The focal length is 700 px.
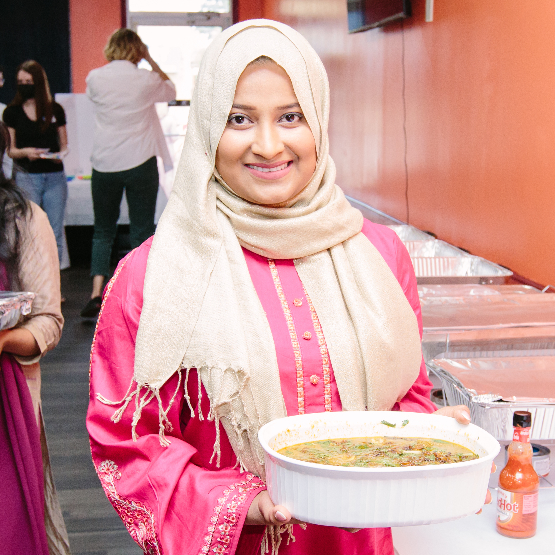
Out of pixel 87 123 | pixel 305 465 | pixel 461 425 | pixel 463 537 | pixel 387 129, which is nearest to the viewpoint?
pixel 305 465

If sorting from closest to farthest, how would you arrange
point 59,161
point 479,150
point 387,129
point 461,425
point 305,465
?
1. point 305,465
2. point 461,425
3. point 479,150
4. point 387,129
5. point 59,161

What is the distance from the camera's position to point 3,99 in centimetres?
804

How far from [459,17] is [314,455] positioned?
2.55 metres

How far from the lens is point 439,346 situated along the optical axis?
5.07ft

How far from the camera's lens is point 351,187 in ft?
16.4

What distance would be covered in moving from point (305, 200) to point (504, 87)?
1.75 m

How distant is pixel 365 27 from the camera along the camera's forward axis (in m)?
4.09

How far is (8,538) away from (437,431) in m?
0.97

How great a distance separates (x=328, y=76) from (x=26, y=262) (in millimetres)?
4699

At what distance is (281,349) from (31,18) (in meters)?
8.13

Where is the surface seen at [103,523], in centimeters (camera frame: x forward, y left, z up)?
(234, 59, -83)

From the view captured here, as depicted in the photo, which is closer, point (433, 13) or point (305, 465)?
point (305, 465)

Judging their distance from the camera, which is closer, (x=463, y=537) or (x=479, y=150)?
(x=463, y=537)

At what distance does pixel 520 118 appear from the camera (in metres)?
2.38

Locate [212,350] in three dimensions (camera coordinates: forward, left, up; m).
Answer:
(0.91, 0.08, -0.10)

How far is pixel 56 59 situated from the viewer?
804cm

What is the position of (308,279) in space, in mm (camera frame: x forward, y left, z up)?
(1028, -46, -3)

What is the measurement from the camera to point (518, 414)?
109cm

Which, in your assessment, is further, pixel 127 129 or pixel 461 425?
pixel 127 129

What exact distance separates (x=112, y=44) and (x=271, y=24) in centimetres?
353

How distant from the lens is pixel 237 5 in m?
8.43

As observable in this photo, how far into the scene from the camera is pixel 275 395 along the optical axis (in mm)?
921
